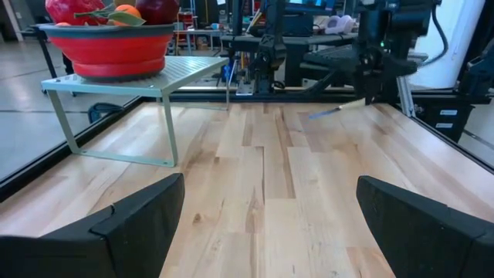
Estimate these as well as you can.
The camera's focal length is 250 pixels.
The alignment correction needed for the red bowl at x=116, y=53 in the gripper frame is 8.7 inches left and 2.0 inches up.
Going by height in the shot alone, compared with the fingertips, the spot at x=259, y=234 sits lower.
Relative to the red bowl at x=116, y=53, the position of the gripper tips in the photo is lower.
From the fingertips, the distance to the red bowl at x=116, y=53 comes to 15.4 inches.
